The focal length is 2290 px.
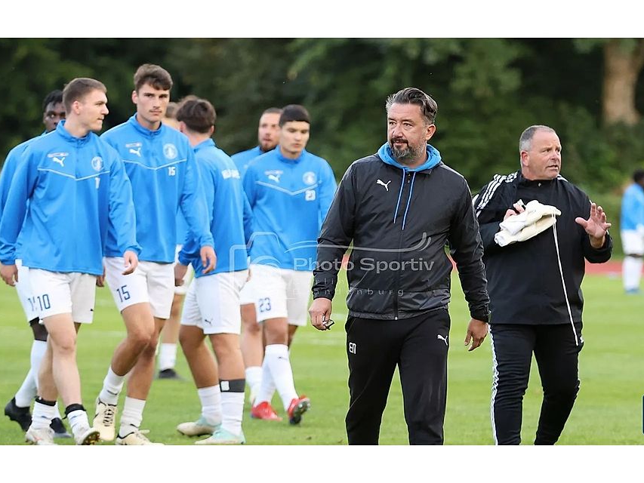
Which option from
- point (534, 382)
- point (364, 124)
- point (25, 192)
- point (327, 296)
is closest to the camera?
point (327, 296)

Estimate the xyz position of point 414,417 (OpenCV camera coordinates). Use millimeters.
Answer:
(512, 971, 12623)

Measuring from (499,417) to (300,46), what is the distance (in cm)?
6301

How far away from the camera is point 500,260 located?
1520cm

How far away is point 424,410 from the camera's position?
12576 mm

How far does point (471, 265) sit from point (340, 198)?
34.0 inches

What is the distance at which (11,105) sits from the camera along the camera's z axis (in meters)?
78.9

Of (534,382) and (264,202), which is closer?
(264,202)

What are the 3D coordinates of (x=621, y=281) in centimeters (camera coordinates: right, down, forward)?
(691, 91, 5278)

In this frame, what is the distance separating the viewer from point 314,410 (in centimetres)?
1992

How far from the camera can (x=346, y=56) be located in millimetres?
75497

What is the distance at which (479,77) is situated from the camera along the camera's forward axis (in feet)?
236

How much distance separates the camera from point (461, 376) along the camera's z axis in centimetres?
2454

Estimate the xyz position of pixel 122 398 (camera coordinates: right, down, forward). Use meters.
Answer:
(-1.87, 1.47, 21.52)

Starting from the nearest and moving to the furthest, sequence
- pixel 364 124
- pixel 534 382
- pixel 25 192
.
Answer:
pixel 25 192
pixel 534 382
pixel 364 124

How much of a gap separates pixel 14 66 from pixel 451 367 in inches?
2154

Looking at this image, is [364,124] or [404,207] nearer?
[404,207]

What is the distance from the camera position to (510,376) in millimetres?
14651

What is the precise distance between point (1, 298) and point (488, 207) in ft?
87.9

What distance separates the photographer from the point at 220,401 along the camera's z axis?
17.2 metres

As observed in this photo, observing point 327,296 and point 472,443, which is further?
point 472,443

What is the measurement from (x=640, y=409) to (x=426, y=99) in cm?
816

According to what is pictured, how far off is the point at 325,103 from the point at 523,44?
698 centimetres
